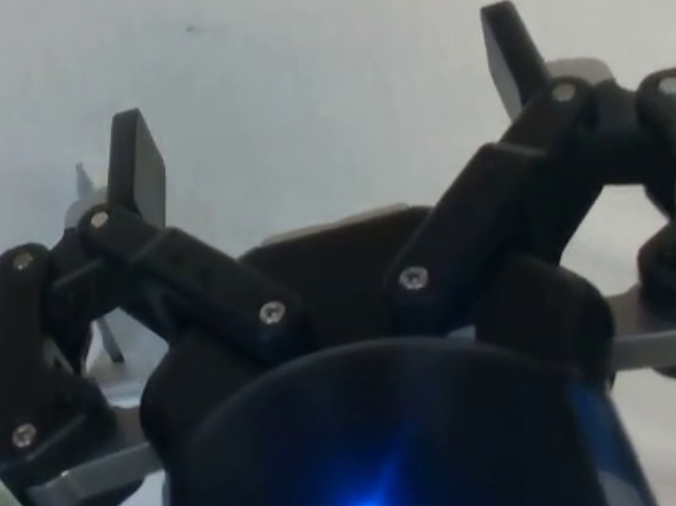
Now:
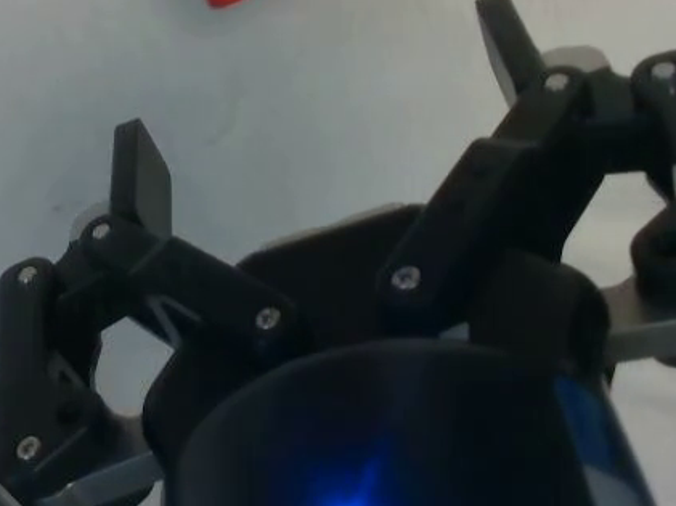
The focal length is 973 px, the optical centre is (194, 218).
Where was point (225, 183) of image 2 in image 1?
[331, 28]
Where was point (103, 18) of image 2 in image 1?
out of view
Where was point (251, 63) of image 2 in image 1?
out of view
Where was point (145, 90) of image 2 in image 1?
out of view
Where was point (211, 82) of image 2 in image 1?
out of view
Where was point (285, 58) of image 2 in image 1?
out of view
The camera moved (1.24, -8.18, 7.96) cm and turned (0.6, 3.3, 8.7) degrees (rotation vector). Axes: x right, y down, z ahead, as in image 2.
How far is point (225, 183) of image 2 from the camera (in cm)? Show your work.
Same point in image 1: (331, 28)
Lens distortion: small
Corrected for the turn = (331, 28) rotated by (-0.6, -3.3, -8.7) degrees = (245, 25)
Parallax in y = 25 - 183 = -158 px
Pixels from centre = 25 - 218 = -193 px
Depth = (focal length * move down - pixels from centre * move ahead) / parallax = (973 * (-8.18) - (-193) * 7.96) / (-158) = (-7959.14 - (-1536.28)) / (-158) = -6422.86 / (-158) = 40.7 cm
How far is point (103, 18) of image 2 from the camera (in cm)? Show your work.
Same point in image 1: out of view, so can't triangulate
Depth ≈ 35.3 cm
